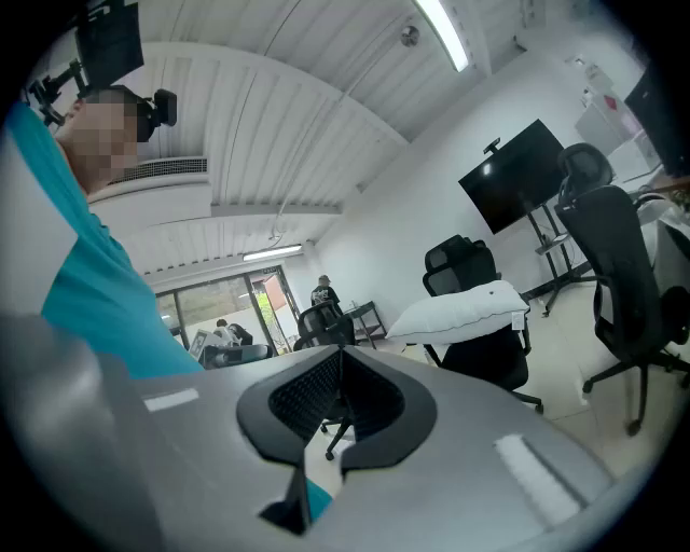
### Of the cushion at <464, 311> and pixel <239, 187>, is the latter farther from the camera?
Yes

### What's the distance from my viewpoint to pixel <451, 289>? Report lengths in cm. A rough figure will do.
It's about 102 centimeters away.

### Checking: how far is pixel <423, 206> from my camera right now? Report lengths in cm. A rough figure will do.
210 centimeters.

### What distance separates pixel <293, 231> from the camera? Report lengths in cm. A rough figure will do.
The camera is 337 centimeters from pixel <293, 231>.

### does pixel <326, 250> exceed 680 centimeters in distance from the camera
No

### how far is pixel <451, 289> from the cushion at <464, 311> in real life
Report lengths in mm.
They're about 495 millimeters apart.

